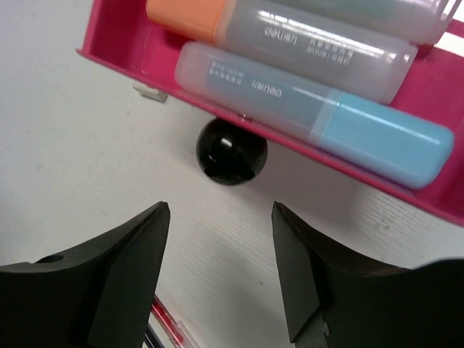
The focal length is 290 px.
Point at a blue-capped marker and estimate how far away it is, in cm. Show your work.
Pixel: (312, 109)
Opposite edges: (176, 69), (444, 163)
Apparent size = sqrt((444 - 176)^2 + (163 - 69)^2) = 284 px
Actual size: about 11.2 cm
Depth = focal length * actual size / apparent size = 290 * 11.2 / 284 = 11.4 cm
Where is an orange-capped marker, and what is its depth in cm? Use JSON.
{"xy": [290, 43], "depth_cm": 10.8}
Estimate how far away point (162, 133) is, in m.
0.269
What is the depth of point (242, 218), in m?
0.236
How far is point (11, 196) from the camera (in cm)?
31.7
